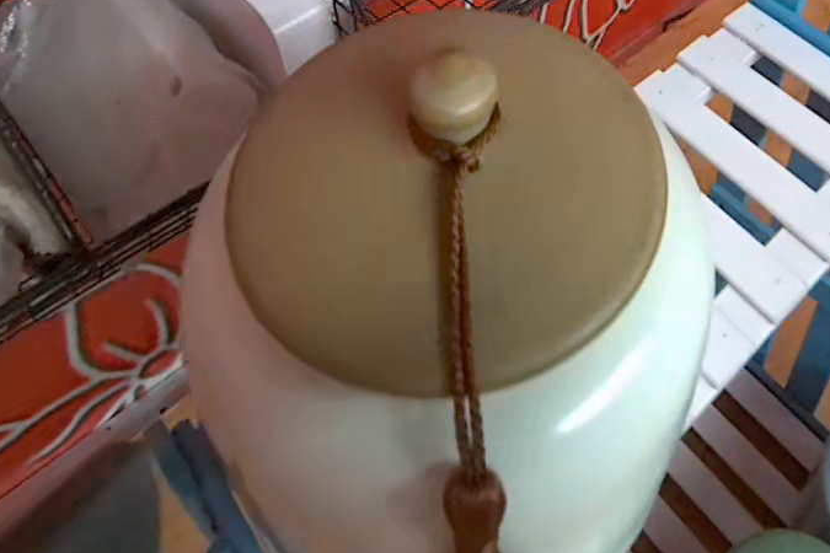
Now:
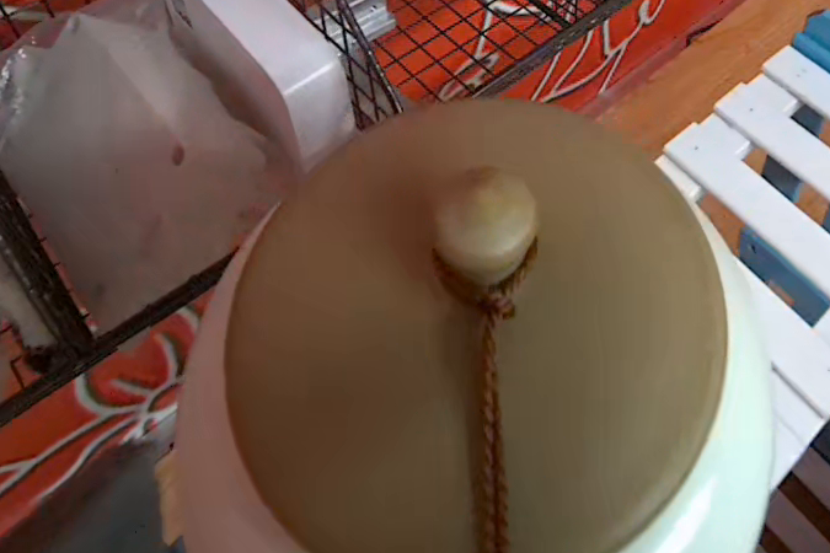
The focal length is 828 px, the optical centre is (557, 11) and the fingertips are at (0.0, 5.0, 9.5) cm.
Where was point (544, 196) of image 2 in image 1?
[505, 75]
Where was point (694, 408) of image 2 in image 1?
[635, 246]
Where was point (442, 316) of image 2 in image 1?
[414, 170]
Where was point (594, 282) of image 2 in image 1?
[550, 148]
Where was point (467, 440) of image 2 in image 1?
[437, 267]
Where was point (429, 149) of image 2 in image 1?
[404, 39]
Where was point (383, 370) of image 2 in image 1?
[363, 212]
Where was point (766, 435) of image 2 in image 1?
[704, 301]
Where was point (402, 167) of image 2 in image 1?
[381, 56]
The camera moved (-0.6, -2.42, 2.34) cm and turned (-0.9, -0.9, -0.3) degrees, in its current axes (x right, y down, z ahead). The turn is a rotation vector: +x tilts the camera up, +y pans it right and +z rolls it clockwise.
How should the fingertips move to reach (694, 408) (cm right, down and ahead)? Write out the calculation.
Match in image 1: (635, 246)
Lens distortion: small
With the camera's turn undone = (635, 246) rotated by (0.9, 0.9, 0.3) degrees = (647, 233)
Disparity in y = 233 − 408 = -175 px
Pixels from centre = 233 − 11 = 222 px
Depth = (focal length × move down − pixels from centre × move ahead) ÷ disparity = (828 × (-2.42) − 222 × 2.34) ÷ (-175) = (-2003.76 − 519.48) ÷ (-175) = -2523.24 ÷ (-175) = 14.4 cm
Right of the camera ≈ 2.4 cm
Down from the camera ≈ 6.5 cm
Offset = (right, down, depth) − fingertips = (2.4, 6.5, 14.4) − (0.0, 5.0, 9.5) = (2.4, 1.5, 4.9) cm
Between the fingers? no
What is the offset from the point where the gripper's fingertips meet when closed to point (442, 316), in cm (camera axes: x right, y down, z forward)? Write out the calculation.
Match in image 1: (414, 170)
Lens distortion: small
With the camera's turn undone = (414, 170) rotated by (0.9, 0.9, 0.3) degrees = (427, 155)
Disparity in y = 155 − 316 = -161 px
Pixels from centre = 155 − 11 = 144 px
Depth = (focal length × move down − pixels from centre × move ahead) ÷ disparity = (828 × (-2.42) − 144 × 2.34) ÷ (-161) = (-2003.76 − 336.96) ÷ (-161) = -2340.72 ÷ (-161) = 14.5 cm
Right of the camera ≈ -2.0 cm
Down from the camera ≈ 5.0 cm
Offset = (right, down, depth) − fingertips = (-2.0, 5.0, 14.5) − (0.0, 5.0, 9.5) = (-2.0, 0.0, 5.0) cm
Between the fingers? no
